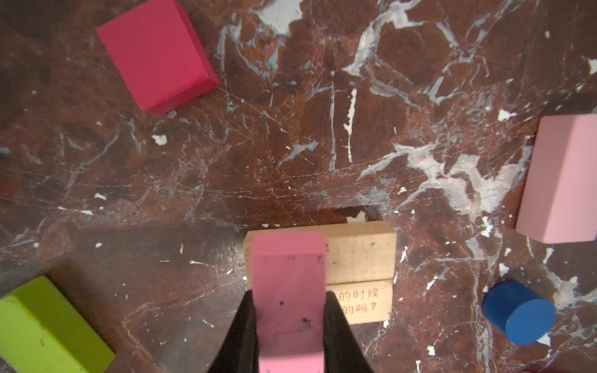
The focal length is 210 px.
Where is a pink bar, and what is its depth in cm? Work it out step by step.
Position in the image: (287, 255)
Endpoints: (253, 302), (324, 302)
Apparent span = 324 - 253 = 71 px
Real span ≈ 2.7 cm
Distance from the camera = focal length × real span / apparent span = 210 × 2.7 / 71 = 8.0 cm
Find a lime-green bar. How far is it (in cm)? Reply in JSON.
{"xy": [48, 339], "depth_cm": 10.5}
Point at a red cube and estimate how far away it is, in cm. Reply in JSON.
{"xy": [150, 39], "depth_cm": 7.8}
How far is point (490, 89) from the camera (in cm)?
10.3
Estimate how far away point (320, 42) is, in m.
0.094
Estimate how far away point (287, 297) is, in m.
0.080
